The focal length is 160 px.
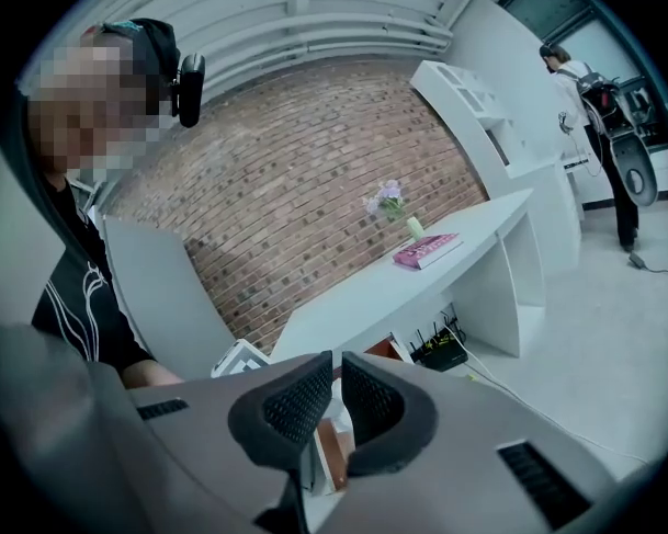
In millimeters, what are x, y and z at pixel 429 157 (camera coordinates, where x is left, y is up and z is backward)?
(-747, 864, -1050)

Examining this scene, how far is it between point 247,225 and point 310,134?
745mm

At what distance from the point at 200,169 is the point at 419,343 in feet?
6.25

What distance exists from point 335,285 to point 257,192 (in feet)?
2.46

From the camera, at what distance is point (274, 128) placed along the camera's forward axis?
0.91 meters

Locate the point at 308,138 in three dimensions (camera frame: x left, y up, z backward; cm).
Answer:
(17.0, 86.1, -94.0)

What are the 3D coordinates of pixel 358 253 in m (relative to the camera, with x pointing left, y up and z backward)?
(-0.147, 0.080, -0.997)

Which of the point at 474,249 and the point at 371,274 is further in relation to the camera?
the point at 371,274

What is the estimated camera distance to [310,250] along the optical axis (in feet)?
3.17

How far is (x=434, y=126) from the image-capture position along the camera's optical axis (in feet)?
3.47

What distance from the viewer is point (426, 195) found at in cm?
104.7

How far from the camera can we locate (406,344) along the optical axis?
36.85 inches

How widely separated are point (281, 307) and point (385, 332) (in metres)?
0.71

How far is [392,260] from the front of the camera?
0.78m

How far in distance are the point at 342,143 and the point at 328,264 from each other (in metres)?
0.83

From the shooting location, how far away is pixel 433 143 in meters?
1.05

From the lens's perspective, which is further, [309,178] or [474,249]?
[309,178]

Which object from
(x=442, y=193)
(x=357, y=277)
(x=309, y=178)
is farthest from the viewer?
(x=442, y=193)

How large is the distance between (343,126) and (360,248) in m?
0.89

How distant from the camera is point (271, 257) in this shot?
0.94 meters

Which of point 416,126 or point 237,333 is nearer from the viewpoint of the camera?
point 237,333

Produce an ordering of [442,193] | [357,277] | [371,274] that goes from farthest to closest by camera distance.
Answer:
[442,193]
[357,277]
[371,274]

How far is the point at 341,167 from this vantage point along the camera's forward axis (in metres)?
0.97
